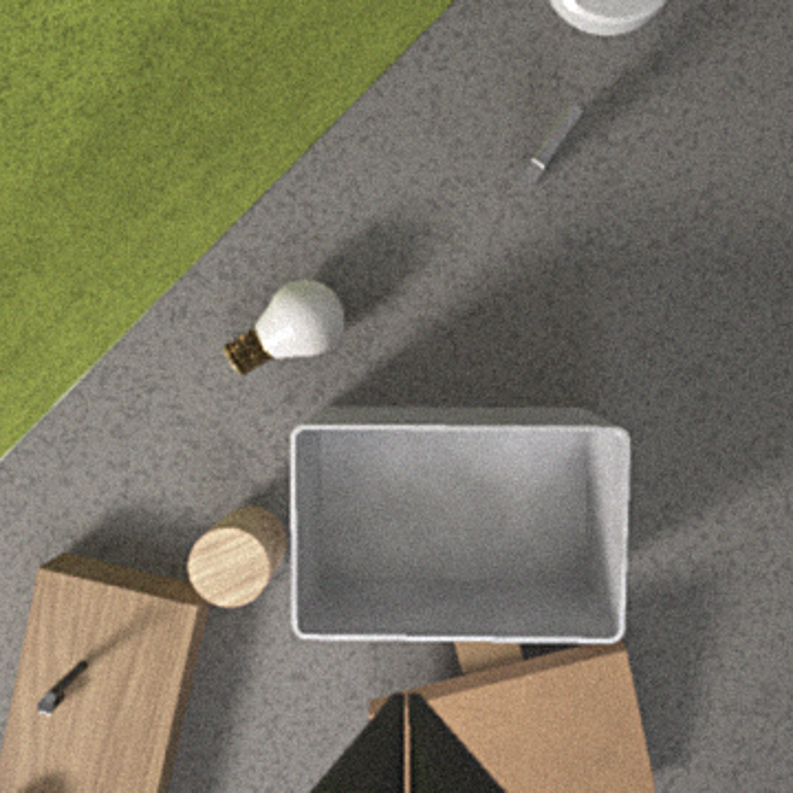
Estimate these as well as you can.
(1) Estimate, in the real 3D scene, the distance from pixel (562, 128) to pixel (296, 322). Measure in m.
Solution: 0.198
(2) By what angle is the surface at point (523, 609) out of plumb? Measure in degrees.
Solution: 0
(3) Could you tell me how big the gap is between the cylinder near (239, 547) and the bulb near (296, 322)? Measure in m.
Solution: 0.094
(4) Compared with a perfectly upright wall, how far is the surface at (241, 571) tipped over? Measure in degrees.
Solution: 90
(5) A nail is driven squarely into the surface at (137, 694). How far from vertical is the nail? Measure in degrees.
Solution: 0
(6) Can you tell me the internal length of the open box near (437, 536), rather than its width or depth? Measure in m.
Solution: 0.186
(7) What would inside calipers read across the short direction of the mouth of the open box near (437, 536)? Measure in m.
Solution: 0.120
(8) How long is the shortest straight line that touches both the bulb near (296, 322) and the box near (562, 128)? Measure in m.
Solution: 0.144
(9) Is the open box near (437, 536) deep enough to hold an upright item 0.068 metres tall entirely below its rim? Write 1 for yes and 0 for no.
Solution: 1
